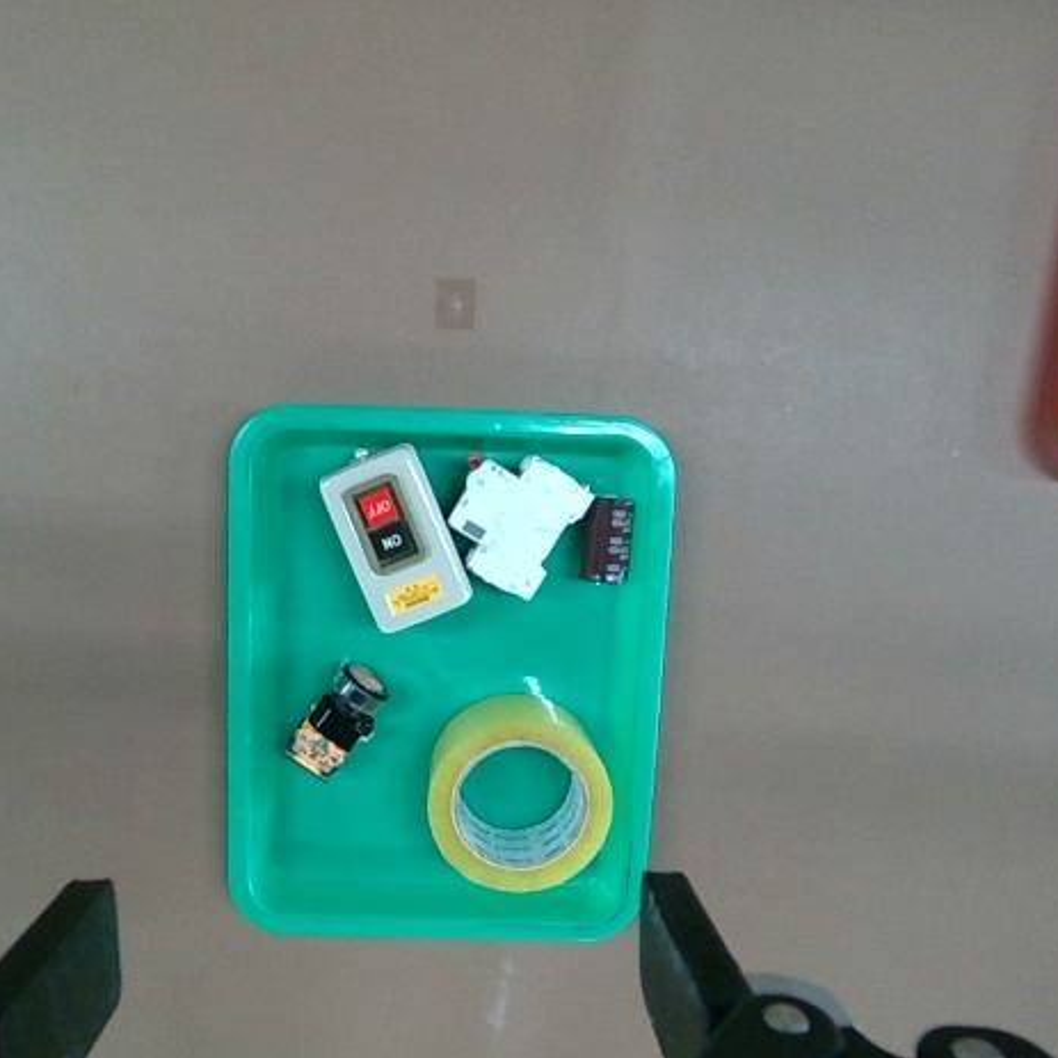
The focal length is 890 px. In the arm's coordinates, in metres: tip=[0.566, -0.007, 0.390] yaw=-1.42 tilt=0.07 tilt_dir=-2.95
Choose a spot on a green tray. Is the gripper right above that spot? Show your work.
Green tray: at (261, 686)
Where the gripper would land: (419, 574)
Offset right in the image ≈ -0.100 m
Offset up in the image ≈ -0.074 m
Image right, in the arm's axes = (cos(yaw), sin(yaw)) = (cos(-1.42), sin(-1.42)) = (0.150, -0.989)
Image up, in the arm's axes = (-sin(yaw), cos(yaw)) = (0.989, 0.150)
Move = offset right * image right + offset up * image up = -0.100 * (0.150, -0.989) + (-0.074) * (0.989, 0.150) = (-0.088, 0.088) m
Goal = tip + move = (0.566, -0.007) + (-0.088, 0.088) = (0.478, 0.081) m
Length of the move = sqrt((-0.088)^2 + 0.088^2) = 0.124 m
Lined up (within 0.02 m)? 0.124 >= 0.02, so no
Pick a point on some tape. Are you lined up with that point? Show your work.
Tape: at (519, 791)
Where the gripper would land: (419, 574)
Offset right in the image ≈ 0.061 m
Offset up in the image ≈ -0.154 m
Image right, in the arm's axes = (cos(yaw), sin(yaw)) = (cos(-1.42), sin(-1.42)) = (0.150, -0.989)
Image up, in the arm's axes = (-sin(yaw), cos(yaw)) = (0.989, 0.150)
Move = offset right * image right + offset up * image up = 0.061 * (0.150, -0.989) + (-0.154) * (0.989, 0.150) = (-0.143, -0.083) m
Goal = tip + move = (0.566, -0.007) + (-0.143, -0.083) = (0.423, -0.090) m
Length of the move = sqrt((-0.143)^2 + (-0.083)^2) = 0.165 m
Lined up (within 0.02 m)? 0.165 >= 0.02, so no
